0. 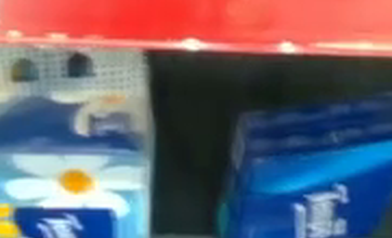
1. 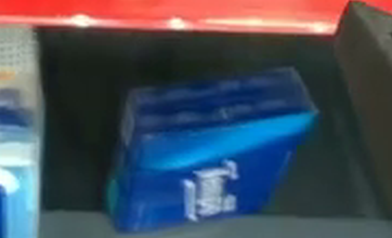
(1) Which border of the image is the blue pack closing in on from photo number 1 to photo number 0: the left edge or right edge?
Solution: right edge
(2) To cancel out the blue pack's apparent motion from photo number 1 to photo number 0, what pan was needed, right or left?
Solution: right
